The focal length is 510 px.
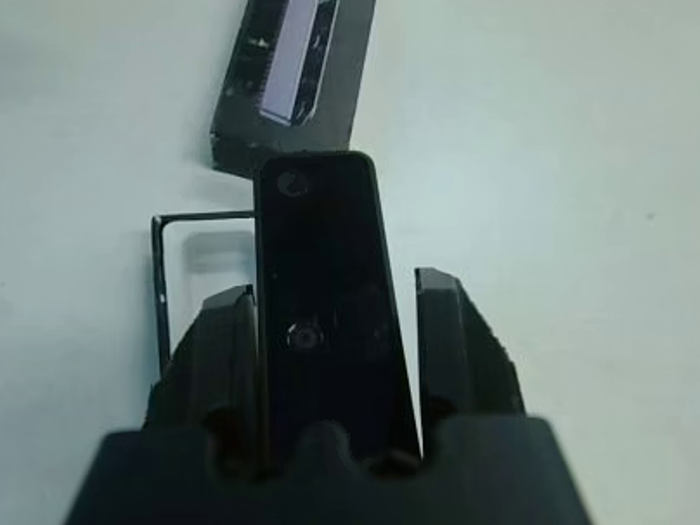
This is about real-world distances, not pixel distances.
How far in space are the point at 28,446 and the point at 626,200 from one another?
28.4 cm

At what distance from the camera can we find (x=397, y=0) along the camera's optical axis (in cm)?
28.2

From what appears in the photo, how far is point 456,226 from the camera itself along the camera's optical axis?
0.240 metres

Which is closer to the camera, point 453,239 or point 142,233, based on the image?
point 142,233

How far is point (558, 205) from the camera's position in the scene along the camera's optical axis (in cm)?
25.6

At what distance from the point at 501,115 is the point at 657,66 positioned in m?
0.109

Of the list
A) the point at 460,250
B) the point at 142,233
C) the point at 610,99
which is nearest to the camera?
the point at 142,233

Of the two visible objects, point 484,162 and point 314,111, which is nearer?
point 314,111

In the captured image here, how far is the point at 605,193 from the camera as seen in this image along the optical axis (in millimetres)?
264

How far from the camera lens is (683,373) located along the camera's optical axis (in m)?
0.236

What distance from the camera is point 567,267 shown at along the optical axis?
0.244 metres

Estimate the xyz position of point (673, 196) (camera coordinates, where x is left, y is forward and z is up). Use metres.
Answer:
(-0.166, 0.272, 0.033)

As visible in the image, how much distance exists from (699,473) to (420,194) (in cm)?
17.3

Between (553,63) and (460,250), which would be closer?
(460,250)

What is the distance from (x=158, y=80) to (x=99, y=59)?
1.06 inches

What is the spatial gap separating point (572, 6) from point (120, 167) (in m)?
0.261

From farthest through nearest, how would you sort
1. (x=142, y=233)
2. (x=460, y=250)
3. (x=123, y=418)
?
1. (x=460, y=250)
2. (x=142, y=233)
3. (x=123, y=418)

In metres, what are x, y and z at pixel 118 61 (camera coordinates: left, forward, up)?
(0.104, 0.236, 0.089)

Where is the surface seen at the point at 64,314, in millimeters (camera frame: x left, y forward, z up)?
(108, 192, -20)

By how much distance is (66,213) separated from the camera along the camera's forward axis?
0.206 m

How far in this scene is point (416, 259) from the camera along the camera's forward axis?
0.755 ft

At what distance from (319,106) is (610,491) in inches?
7.93

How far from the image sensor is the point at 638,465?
21.6 cm
